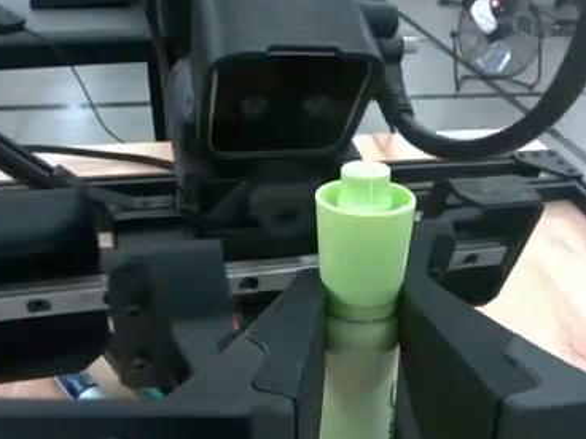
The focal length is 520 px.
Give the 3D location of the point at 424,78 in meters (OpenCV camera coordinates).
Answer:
(0.815, -0.873, 3.140)

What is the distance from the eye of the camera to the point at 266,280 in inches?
6.49

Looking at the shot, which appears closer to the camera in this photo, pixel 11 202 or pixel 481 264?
pixel 11 202

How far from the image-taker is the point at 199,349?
129 mm

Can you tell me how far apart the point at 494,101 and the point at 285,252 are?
3142 millimetres

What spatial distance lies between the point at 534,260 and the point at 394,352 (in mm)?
428

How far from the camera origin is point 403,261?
0.10m

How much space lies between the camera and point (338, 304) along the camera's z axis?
0.10 metres

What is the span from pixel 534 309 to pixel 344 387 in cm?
37.7

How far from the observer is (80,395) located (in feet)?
1.09

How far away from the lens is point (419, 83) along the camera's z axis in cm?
307.3

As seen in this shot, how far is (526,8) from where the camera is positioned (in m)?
3.37

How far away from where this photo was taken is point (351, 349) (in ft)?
0.32

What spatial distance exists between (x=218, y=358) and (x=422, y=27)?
399.4 cm

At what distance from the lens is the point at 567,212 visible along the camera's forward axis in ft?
1.78

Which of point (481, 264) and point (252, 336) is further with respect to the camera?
point (481, 264)

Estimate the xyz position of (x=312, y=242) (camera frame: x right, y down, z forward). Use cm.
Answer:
(0.7, 0.7, 16.9)

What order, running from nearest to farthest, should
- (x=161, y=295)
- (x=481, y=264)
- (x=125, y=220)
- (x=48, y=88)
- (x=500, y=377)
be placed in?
(x=500, y=377), (x=161, y=295), (x=125, y=220), (x=481, y=264), (x=48, y=88)

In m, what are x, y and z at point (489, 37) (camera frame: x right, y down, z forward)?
(1.263, -1.170, 3.221)

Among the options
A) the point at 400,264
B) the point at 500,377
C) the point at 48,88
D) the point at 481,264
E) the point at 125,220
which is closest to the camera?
the point at 500,377

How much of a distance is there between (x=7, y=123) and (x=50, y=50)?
2.00 m

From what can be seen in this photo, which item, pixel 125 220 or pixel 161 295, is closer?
pixel 161 295

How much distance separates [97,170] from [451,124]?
2411 mm
